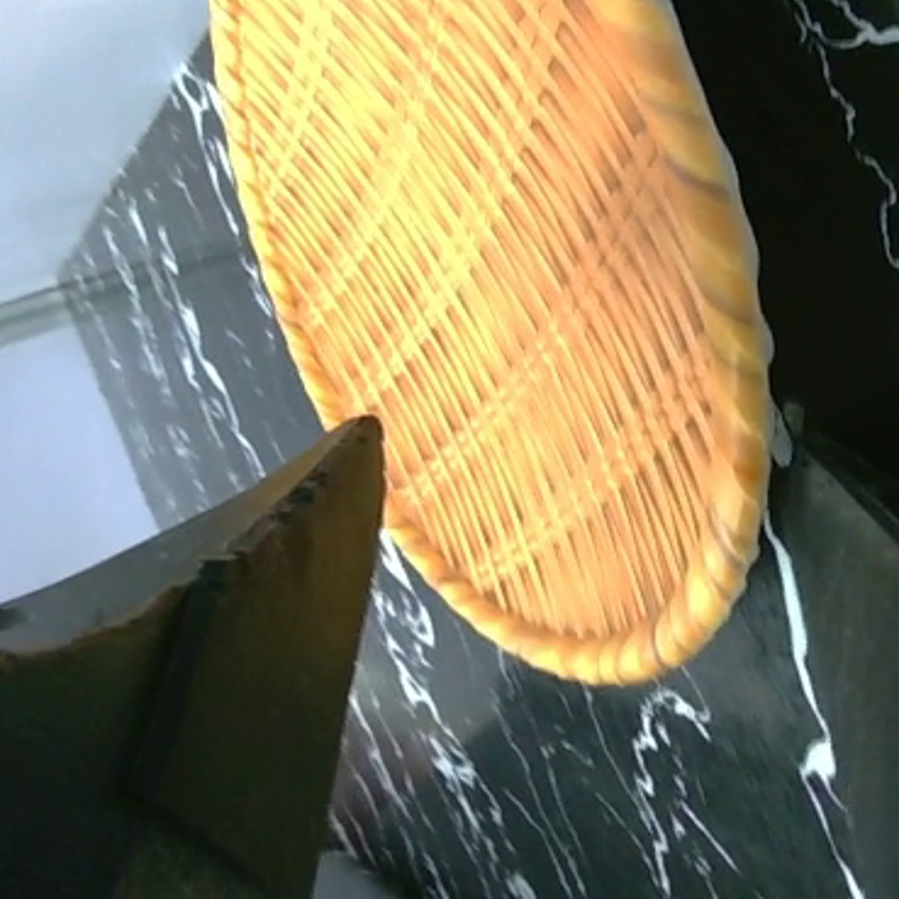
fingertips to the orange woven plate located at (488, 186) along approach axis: 2 inches
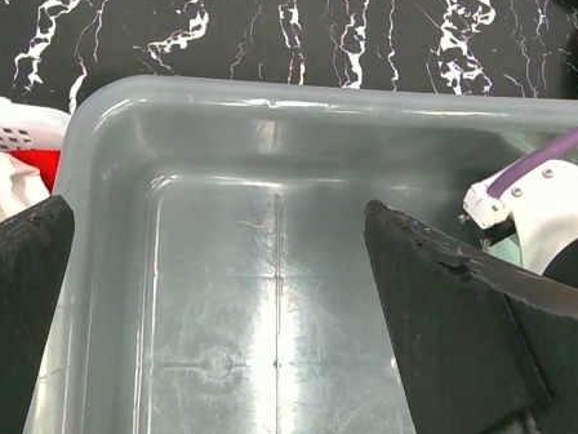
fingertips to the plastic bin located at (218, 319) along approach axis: 3 inches
